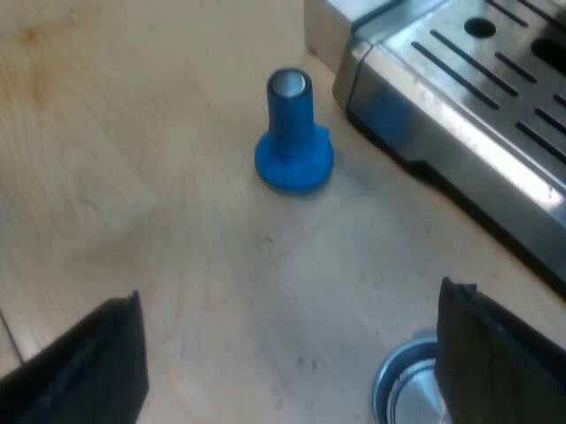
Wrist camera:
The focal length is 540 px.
Query: Find the distance between the spot at pixel (16, 93) and the camera. Give it in cm.
Result: 39.5
Query: Can you tell how far the spot at pixel (233, 254) is from the camera? Give it in cm.
Result: 32.1
Query: depth of the spot at pixel (249, 141)
Give it in cm.
Result: 36.4
Query: Tell me how far into the scene the spot at pixel (553, 108) sits, measured from the camera. Give it in cm.
Result: 29.7
